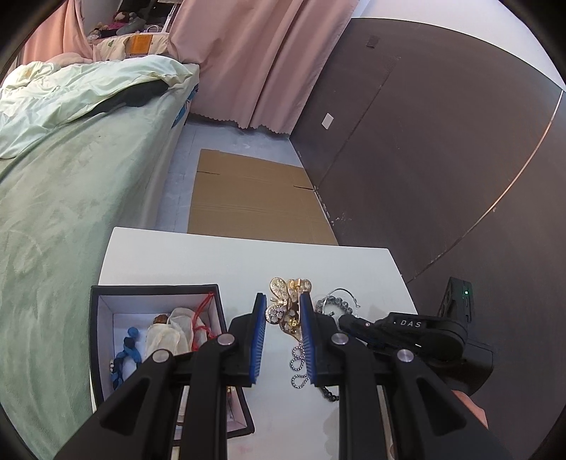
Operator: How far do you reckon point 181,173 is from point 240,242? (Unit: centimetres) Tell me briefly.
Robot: The straight-line distance between point 181,173 and point 240,242 is 89.9 cm.
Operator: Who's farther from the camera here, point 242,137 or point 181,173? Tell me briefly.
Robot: Between point 242,137 and point 181,173, the greater distance from the camera belongs to point 242,137.
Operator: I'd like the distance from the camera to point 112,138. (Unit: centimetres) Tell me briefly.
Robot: From where the picture was taken, point 112,138 is about 30.6 cm away.
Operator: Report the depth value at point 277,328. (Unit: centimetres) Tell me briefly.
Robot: From the viewpoint of this photo, point 277,328 is 22.1 cm away.
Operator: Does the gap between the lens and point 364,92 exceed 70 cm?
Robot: yes
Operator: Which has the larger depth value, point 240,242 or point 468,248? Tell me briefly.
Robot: Ranking point 240,242 and point 468,248 by depth, the farther comes out as point 468,248.
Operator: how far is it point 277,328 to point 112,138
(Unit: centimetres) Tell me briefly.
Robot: As the crow flies, point 277,328 to point 112,138 is 47.2 cm.
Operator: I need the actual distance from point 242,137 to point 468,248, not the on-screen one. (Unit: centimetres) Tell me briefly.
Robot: The estimated distance from point 468,248 to point 242,137 is 149.1 cm.
